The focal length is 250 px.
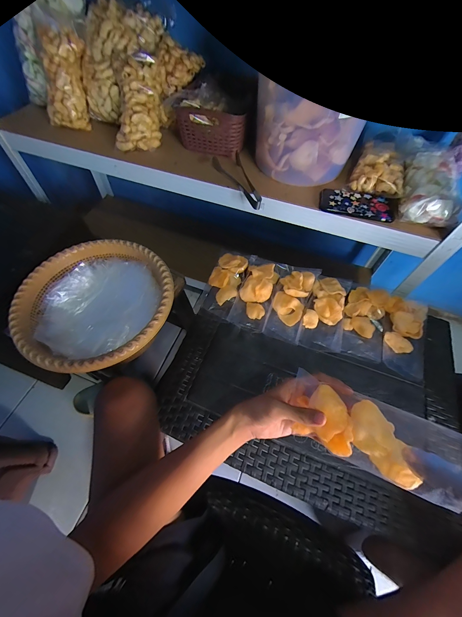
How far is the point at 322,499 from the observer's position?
1.306 feet

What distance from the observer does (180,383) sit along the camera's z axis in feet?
1.625

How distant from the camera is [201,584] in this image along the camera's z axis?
37.7 centimetres

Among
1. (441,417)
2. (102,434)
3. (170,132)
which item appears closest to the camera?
(102,434)

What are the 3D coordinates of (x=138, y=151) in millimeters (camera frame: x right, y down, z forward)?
(-225, -381, 612)

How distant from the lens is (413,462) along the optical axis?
10.82 inches

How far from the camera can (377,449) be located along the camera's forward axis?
289mm

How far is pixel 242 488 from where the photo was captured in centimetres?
51.0

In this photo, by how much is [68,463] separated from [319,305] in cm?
91.6

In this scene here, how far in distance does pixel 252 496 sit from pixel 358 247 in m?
0.873

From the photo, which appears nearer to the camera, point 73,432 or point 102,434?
point 102,434

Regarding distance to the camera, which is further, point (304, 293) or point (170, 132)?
point (170, 132)

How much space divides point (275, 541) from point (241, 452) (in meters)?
0.204

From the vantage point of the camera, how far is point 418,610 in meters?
0.340

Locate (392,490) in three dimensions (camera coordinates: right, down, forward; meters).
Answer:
(0.254, 0.285, 0.395)

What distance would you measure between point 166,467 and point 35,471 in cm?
62.9

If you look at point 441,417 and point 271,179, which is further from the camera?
point 271,179

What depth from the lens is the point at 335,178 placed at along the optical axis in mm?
575

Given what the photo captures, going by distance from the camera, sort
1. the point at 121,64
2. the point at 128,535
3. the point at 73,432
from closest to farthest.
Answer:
1. the point at 128,535
2. the point at 121,64
3. the point at 73,432

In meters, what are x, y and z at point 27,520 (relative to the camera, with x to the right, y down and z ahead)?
(-0.204, 0.213, 0.253)

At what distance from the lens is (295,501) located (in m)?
0.735

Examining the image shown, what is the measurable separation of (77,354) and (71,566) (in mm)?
284

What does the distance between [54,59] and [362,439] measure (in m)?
0.938
